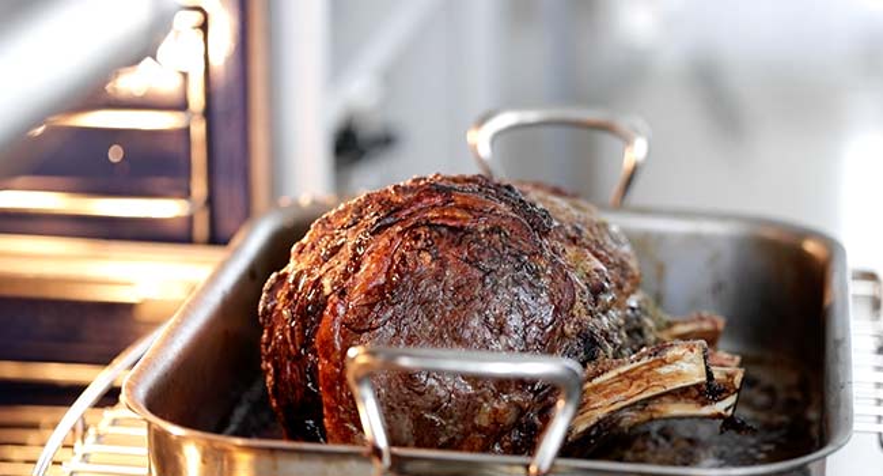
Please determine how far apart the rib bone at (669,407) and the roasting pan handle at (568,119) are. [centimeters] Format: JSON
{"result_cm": 35.7}
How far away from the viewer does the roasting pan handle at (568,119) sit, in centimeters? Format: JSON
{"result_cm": 158.7}
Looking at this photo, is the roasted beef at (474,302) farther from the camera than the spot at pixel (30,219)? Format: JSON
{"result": false}
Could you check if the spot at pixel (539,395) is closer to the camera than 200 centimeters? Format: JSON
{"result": true}
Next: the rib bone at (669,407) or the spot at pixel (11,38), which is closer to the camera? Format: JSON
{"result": "spot at pixel (11,38)"}
